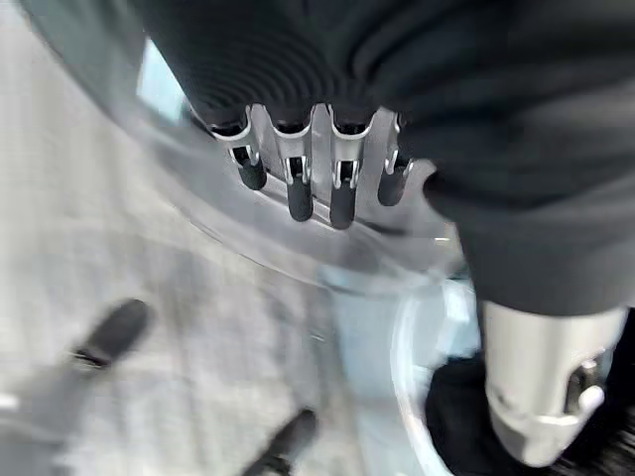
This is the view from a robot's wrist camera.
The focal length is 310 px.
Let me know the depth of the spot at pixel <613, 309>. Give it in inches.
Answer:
2.7 in
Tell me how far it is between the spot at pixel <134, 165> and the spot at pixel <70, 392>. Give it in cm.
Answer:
38.8 cm
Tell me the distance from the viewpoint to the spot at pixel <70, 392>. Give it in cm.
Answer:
45.4 cm
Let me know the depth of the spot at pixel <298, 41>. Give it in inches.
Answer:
2.3 in
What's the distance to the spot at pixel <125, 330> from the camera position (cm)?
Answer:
52.4 cm
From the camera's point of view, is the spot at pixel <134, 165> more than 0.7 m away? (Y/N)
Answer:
N
